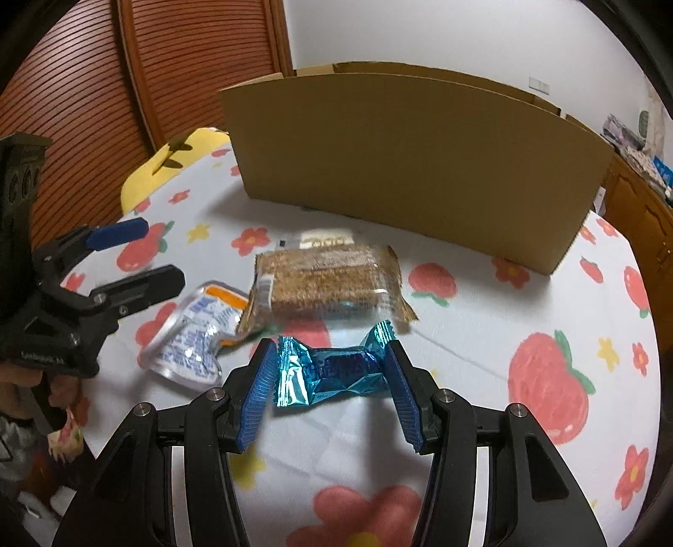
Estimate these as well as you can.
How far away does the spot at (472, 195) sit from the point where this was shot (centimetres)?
15.0 cm.

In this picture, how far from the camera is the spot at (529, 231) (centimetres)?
Approximately 14.4 cm.

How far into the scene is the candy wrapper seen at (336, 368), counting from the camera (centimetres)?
I'd estimate 11.9 cm.

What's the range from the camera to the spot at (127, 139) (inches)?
20.4 in or so.

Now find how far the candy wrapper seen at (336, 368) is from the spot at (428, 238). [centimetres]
It's about 13.2 cm.

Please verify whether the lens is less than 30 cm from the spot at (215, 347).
yep

